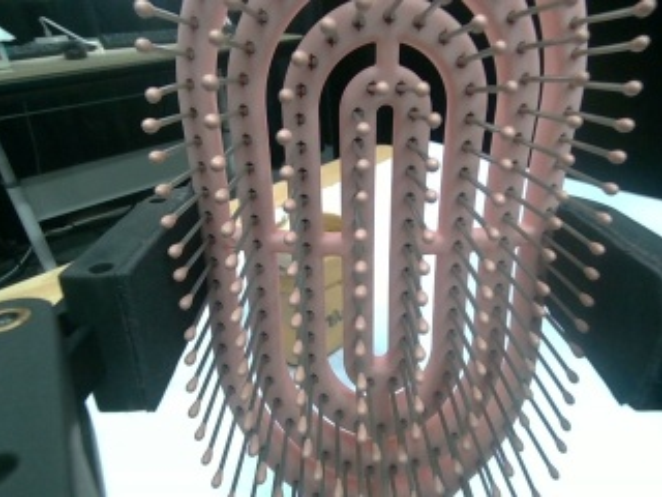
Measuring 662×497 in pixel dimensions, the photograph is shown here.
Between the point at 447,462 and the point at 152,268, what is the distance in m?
0.081

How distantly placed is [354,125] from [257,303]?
42 millimetres

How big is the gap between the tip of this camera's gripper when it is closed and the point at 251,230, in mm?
31

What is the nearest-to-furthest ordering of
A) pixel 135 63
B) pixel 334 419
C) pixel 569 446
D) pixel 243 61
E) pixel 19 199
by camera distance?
1. pixel 243 61
2. pixel 334 419
3. pixel 569 446
4. pixel 135 63
5. pixel 19 199

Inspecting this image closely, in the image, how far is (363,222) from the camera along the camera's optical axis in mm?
84

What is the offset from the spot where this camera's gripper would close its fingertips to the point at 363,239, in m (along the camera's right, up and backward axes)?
(-0.004, -0.003, 0.023)

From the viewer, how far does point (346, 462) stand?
10.7 centimetres

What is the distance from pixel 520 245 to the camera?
89 millimetres

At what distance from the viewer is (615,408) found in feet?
0.855

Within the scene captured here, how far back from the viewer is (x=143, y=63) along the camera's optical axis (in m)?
1.083

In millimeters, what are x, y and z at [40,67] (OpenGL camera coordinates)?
(-656, 410, -1043)

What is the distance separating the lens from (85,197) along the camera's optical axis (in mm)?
1637

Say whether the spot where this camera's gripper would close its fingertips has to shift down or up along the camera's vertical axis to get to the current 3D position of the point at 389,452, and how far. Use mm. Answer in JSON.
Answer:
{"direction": "down", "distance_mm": 53}

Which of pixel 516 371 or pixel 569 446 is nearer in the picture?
pixel 516 371

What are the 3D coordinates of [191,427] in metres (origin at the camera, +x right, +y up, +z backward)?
(-0.083, -0.106, -0.270)

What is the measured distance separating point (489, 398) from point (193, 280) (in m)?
0.072

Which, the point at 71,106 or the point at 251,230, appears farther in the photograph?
the point at 71,106

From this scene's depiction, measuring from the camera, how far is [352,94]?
0.076 m

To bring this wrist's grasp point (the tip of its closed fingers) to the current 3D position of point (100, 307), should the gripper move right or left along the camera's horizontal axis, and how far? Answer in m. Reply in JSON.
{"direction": "left", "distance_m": 0.046}

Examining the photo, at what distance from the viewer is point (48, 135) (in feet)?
4.950

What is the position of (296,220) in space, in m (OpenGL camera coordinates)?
(-0.006, 0.005, -0.086)

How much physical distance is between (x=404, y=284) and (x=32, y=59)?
1401mm

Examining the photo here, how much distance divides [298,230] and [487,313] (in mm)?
45

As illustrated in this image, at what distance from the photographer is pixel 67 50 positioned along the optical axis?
1.164m

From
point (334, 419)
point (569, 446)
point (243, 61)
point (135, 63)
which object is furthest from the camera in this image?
point (135, 63)

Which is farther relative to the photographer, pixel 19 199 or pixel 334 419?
pixel 19 199

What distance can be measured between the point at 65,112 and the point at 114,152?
0.667 ft
